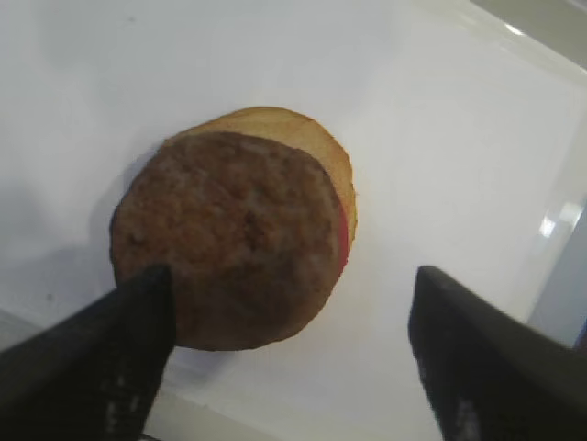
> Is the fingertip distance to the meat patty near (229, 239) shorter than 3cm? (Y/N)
N
